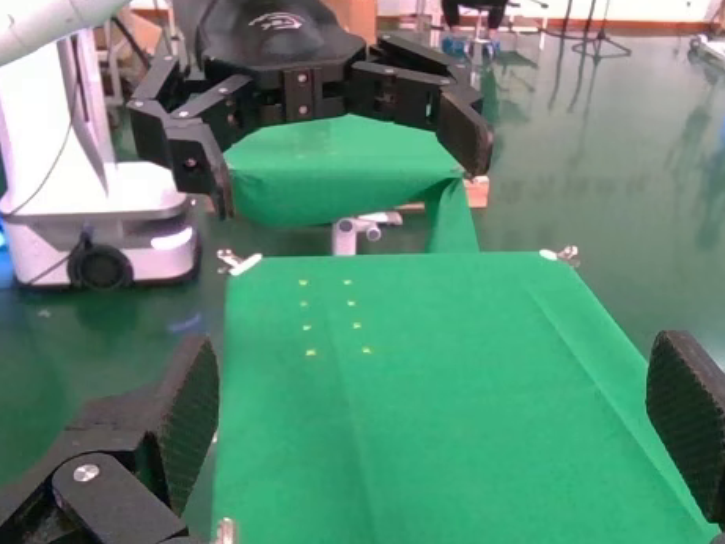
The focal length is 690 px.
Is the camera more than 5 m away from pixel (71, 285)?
No
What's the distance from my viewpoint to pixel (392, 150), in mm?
Roughly 1551 mm.
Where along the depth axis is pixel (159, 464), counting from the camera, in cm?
Pixel (159, 464) sits about 11.2 cm away.
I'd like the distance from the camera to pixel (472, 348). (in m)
The camera is 0.928 m from pixel (472, 348).
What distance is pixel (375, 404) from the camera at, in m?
Close to 0.824 m.
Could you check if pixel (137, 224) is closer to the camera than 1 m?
No
